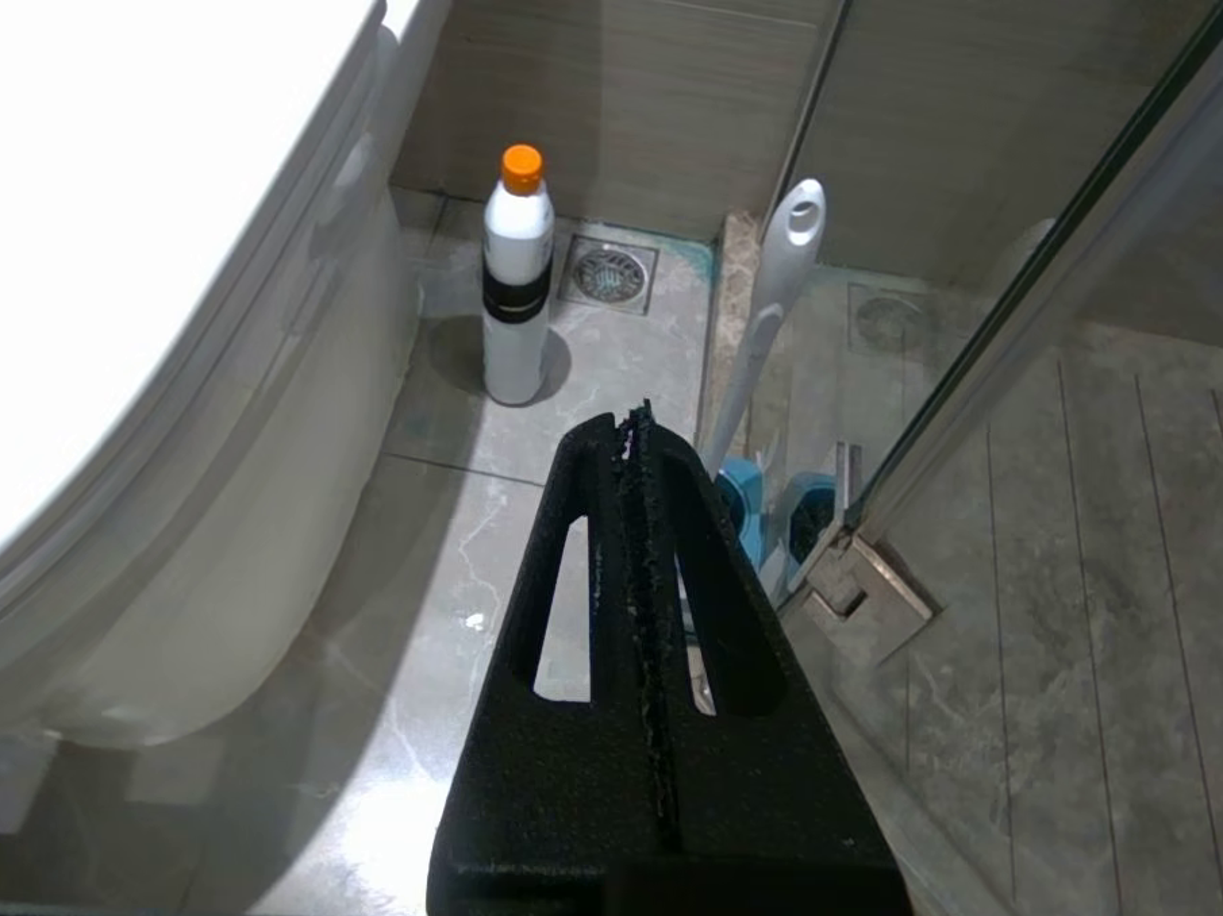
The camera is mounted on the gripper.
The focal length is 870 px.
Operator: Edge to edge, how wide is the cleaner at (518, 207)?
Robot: 0.057 m
